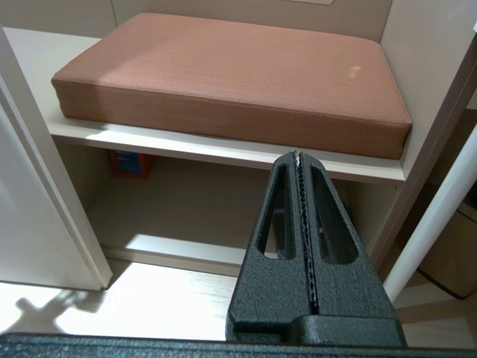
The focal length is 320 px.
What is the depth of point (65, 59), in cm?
84.4
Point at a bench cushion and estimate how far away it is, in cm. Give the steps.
Pixel: (192, 75)
Edge pixels: (72, 60), (402, 101)
Size in the image = sqrt((402 - 72)^2 + (101 - 60)^2) = 333 px
Actual size ≈ 66.4 cm
Depth = focal length * actual size / size in the image = 320 * 66.4 / 333 = 63.8 cm
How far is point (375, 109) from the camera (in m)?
0.595
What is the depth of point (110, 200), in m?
0.967
